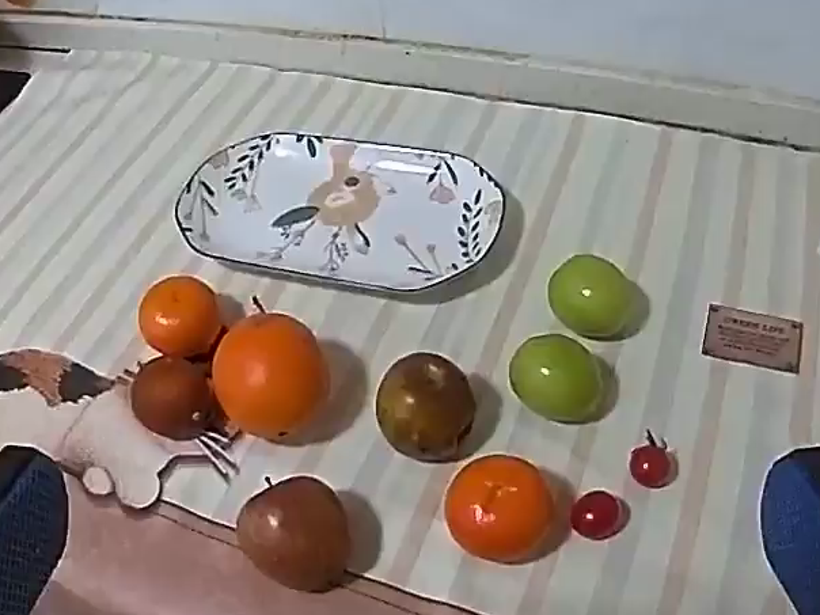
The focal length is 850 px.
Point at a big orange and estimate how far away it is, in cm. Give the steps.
Position in the image: (268, 372)
Edge pixels: (238, 323), (303, 430)
Apparent size = sqrt((303 - 238)^2 + (430 - 323)^2) = 125 px
Actual size: about 8.2 cm
Depth = focal length * actual size / apparent size = 850 * 8.2 / 125 = 55.8 cm
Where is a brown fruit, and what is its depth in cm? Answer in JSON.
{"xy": [295, 528], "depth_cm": 45.9}
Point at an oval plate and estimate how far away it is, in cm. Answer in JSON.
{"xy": [204, 216], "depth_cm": 71.1}
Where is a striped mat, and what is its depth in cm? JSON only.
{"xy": [762, 231], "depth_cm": 65.3}
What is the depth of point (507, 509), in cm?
46.3
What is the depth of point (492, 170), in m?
0.741
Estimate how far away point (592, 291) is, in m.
0.579
